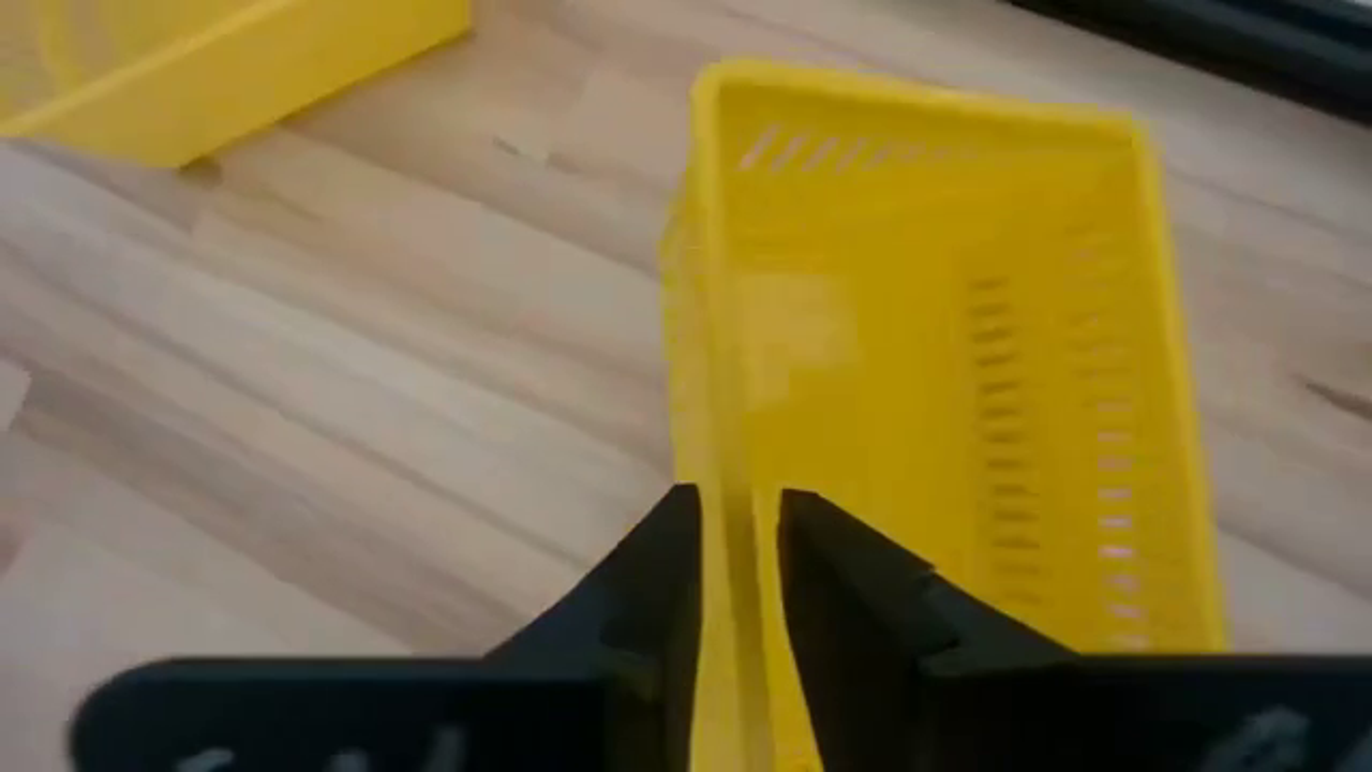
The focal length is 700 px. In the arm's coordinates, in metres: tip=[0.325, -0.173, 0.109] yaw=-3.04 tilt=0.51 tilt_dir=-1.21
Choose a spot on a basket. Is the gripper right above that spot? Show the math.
Basket: at (927, 346)
Going straight down, the gripper lands at: (749, 508)
Gap right in the picture: about 0.046 m
Gap up in the picture: about 0.043 m
Picture right, in the arm's axes = (cos(yaw), sin(yaw)) = (cos(-3.04), sin(-3.04)) = (-0.995, -0.101)
Picture up, in the arm's axes = (-sin(yaw), cos(yaw)) = (0.101, -0.995)
Move = gap right * picture right + gap up * picture up = 0.046 * (-0.995, -0.101) + 0.043 * (0.101, -0.995) = (-0.041, -0.047) m
New position = tip + move = (0.325, -0.173) + (-0.041, -0.047) = (0.284, -0.220) m
Distance to move = sqrt((-0.041)^2 + (-0.047)^2) = 0.062 m
Lined up (within 0.02 m)? 0.062 >= 0.02, so no
